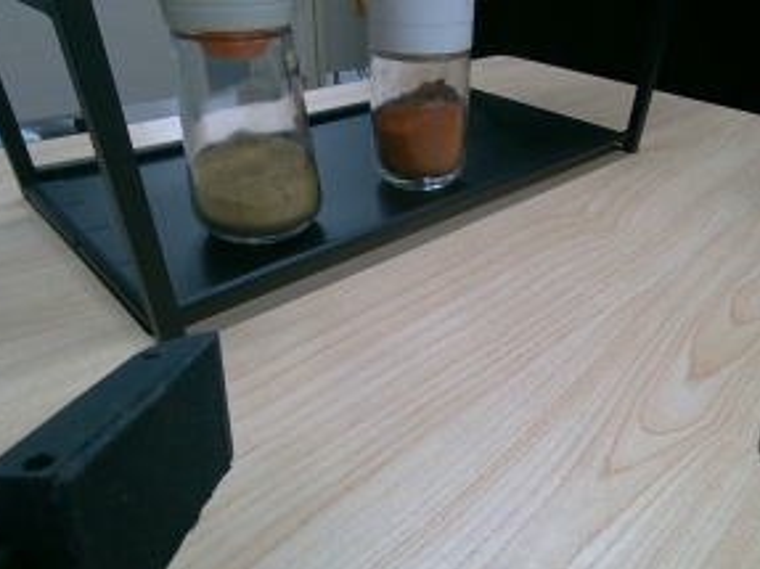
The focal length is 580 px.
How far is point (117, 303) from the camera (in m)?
0.29
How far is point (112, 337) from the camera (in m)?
0.27
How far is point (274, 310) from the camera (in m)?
0.29
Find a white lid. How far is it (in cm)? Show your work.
Pixel: (419, 27)
Endpoints: (369, 27), (470, 27)
Size in the image = 470 − 369 = 101 px
Physical size ≈ 6.0 cm
Distance = focal length × physical size / size in the image = 580 × 6.0 / 101 = 34.5 cm
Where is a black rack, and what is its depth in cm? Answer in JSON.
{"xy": [139, 213], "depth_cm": 22.4}
